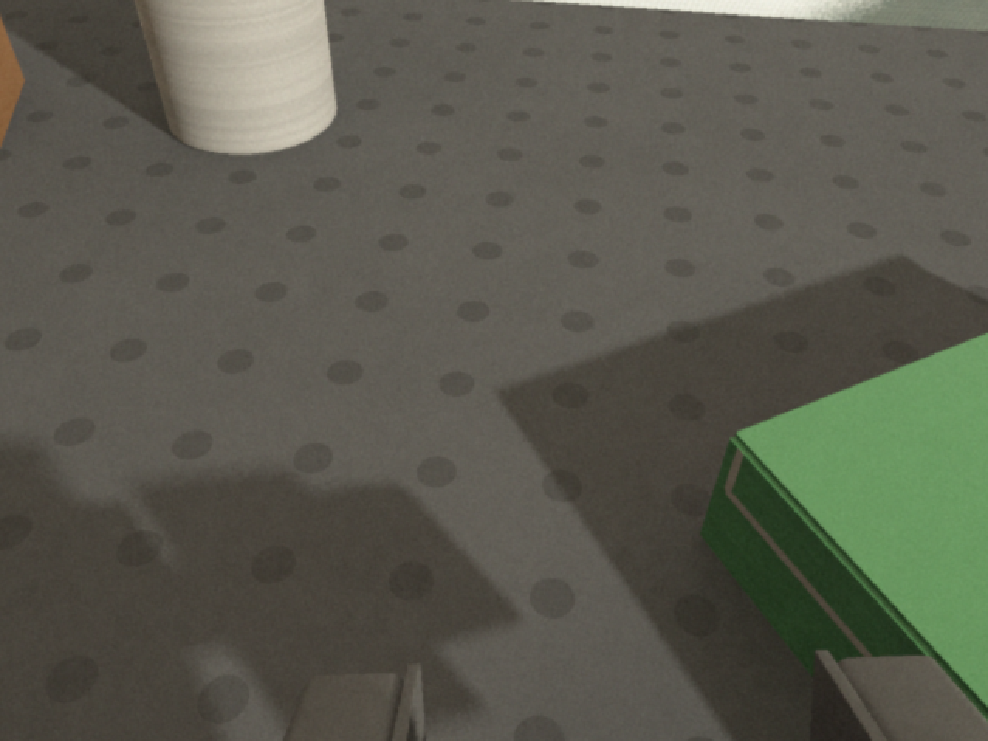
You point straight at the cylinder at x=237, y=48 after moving 3.4 inches to the left and 3.7 inches up.
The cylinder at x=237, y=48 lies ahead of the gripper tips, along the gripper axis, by 6.4 inches.
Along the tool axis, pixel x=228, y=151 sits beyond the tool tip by 7.0 inches.
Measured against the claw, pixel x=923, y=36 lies right.
